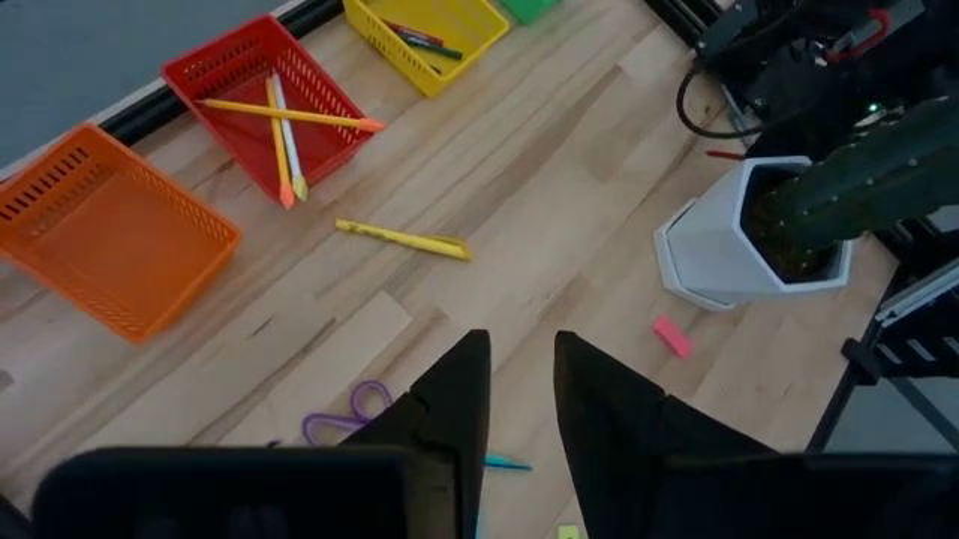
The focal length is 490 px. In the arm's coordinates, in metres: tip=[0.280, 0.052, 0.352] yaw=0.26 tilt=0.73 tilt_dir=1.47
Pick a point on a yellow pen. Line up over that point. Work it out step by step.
Yellow pen: at (444, 246)
Where the gripper would land: (376, 417)
Gap right in the image ≈ 0.054 m
Gap up in the image ≈ 0.165 m
Image right, in the arm's axes = (cos(yaw), sin(yaw)) = (cos(0.26), sin(0.26)) = (0.966, 0.257)
Image up, in the arm's axes = (-sin(yaw), cos(yaw)) = (-0.257, 0.966)
Move = gap right × image right + gap up × image up = 0.054 × (0.966, 0.257) + 0.165 × (-0.257, 0.966) = (0.010, 0.173) m
Goal = tip + move = (0.280, 0.052) + (0.010, 0.173) = (0.290, 0.225) m
Distance to move = √(0.010² + 0.173²) = 0.173 m
Lined up before the move (within 0.02 m)? 0.173 ≥ 0.02, so no
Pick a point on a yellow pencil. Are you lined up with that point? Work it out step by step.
Yellow pencil: at (364, 125)
Where the gripper would land: (376, 417)
Gap right in the image ≈ -0.035 m
Gap up in the image ≈ 0.247 m
Image right, in the arm's axes = (cos(yaw), sin(yaw)) = (cos(0.26), sin(0.26)) = (0.966, 0.257)
Image up, in the arm's axes = (-sin(yaw), cos(yaw)) = (-0.257, 0.966)
Move = gap right × image right + gap up × image up = -0.035 × (0.966, 0.257) + 0.247 × (-0.257, 0.966) = (-0.097, 0.230) m
Goal = tip + move = (0.280, 0.052) + (-0.097, 0.230) = (0.183, 0.282) m
Distance to move = √((-0.097)² + 0.230²) = 0.250 m
Lined up (within 0.02 m)? 0.250 ≥ 0.02, so no
